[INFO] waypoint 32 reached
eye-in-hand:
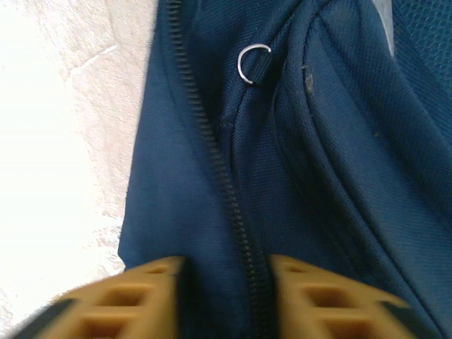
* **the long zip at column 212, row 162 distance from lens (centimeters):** 8.3
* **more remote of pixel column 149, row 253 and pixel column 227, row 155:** pixel column 227, row 155
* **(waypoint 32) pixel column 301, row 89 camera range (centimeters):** 12.0
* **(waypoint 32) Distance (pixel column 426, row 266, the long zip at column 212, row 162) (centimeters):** 12.0
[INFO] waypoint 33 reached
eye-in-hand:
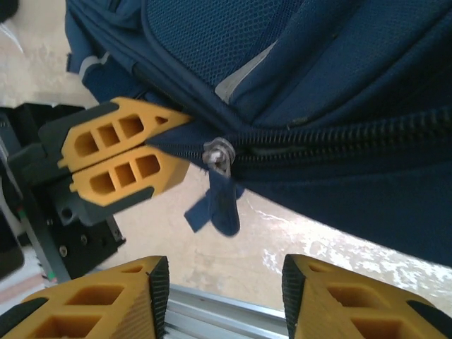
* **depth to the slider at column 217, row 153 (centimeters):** 9.5
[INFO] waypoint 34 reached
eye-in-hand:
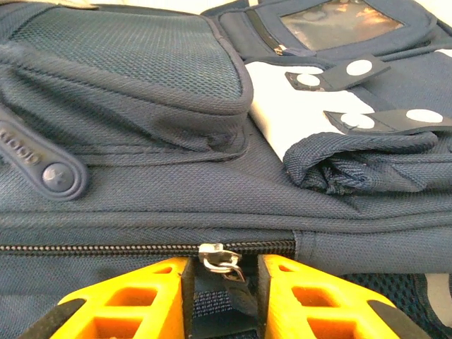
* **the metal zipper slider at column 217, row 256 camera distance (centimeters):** 8.8
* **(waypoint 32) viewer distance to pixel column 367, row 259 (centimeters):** 12.9
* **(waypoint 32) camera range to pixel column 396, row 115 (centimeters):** 12.8
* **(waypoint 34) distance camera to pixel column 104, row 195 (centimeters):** 8.8
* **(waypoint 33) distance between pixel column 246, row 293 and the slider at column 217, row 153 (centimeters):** 24.5
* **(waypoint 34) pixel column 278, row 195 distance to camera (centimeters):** 9.7
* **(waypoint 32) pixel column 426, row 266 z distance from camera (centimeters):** 13.0
